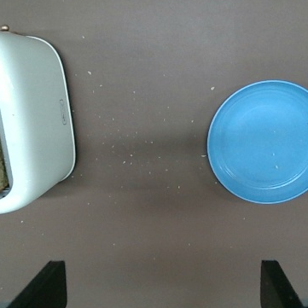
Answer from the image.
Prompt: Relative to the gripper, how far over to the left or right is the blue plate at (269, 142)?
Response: right by 0.147 m

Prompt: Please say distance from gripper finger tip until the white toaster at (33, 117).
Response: 0.312 m

